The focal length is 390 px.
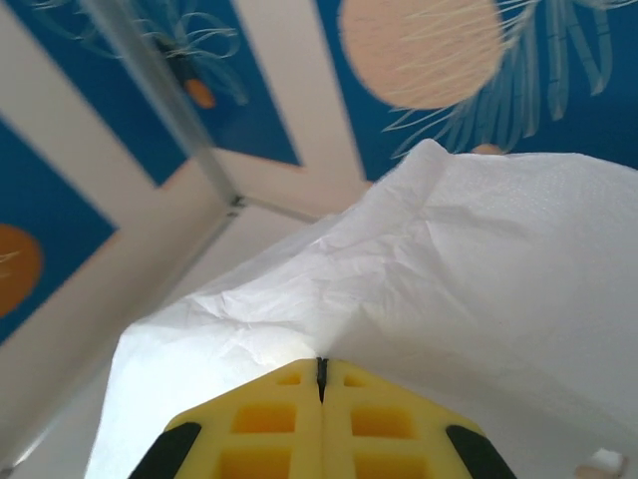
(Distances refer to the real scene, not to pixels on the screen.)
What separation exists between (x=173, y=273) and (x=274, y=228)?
0.832 ft

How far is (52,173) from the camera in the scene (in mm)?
629

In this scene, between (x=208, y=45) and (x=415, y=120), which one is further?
(x=208, y=45)

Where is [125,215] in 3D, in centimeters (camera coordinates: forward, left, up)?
(75.2, 37.0, 4.7)

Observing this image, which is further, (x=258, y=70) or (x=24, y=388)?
(x=24, y=388)

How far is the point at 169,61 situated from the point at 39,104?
21.5 centimetres

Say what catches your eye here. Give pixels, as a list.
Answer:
- napkin (449, 270)

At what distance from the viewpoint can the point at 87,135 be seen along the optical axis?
656 mm

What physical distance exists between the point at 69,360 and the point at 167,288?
21.9 cm

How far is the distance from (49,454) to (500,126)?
0.816 metres

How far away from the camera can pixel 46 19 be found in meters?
0.567

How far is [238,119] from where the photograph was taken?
694 millimetres

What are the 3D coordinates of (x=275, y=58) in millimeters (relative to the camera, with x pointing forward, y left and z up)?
(530, 56, 246)

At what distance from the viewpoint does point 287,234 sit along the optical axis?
0.784 metres

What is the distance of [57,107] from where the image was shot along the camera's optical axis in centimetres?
60.8

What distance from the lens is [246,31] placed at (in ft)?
1.713

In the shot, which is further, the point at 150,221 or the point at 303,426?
the point at 150,221

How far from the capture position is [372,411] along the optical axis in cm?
7.1
